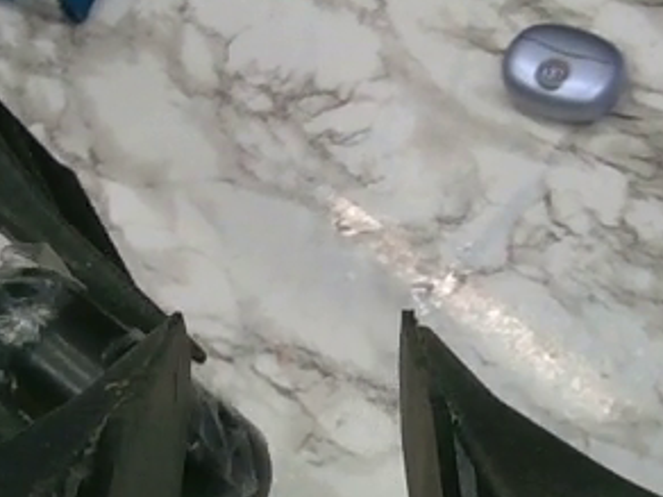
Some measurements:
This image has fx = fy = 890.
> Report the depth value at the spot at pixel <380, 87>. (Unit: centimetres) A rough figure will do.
51 cm
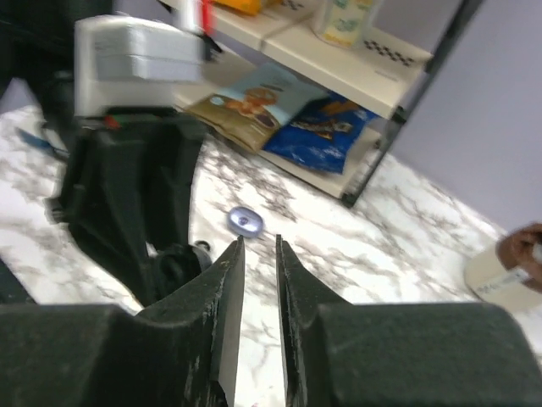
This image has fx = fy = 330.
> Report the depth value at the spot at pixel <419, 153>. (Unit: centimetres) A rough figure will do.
75 cm
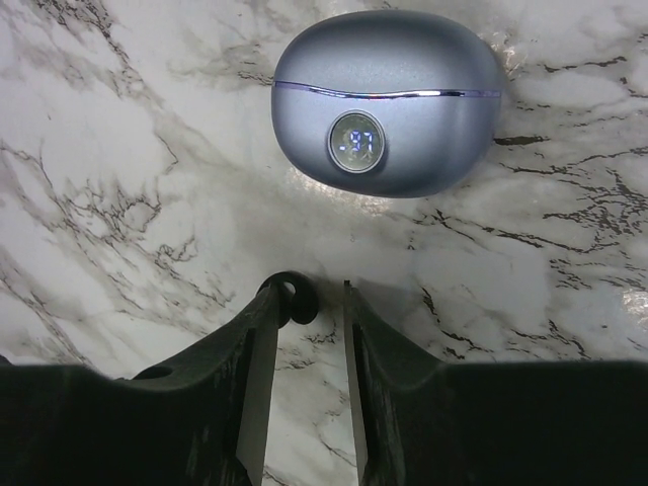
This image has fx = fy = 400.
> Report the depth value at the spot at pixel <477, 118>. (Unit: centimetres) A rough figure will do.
9 cm
